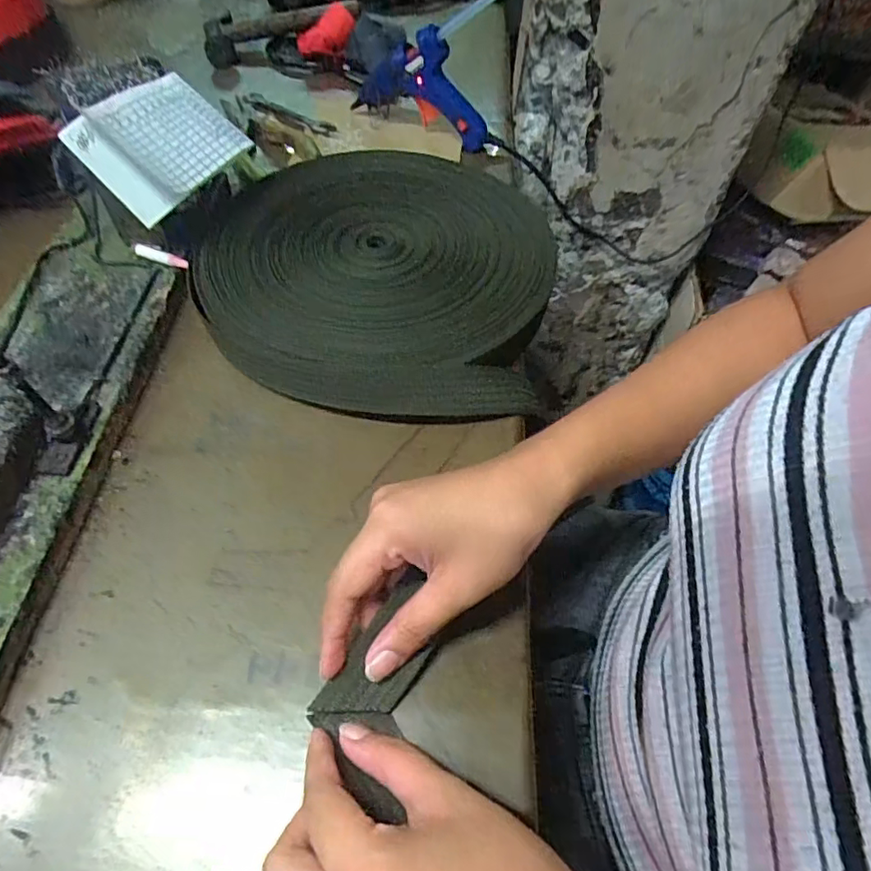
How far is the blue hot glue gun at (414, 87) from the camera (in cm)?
55.2
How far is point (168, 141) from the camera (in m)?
0.374
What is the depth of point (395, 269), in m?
0.397
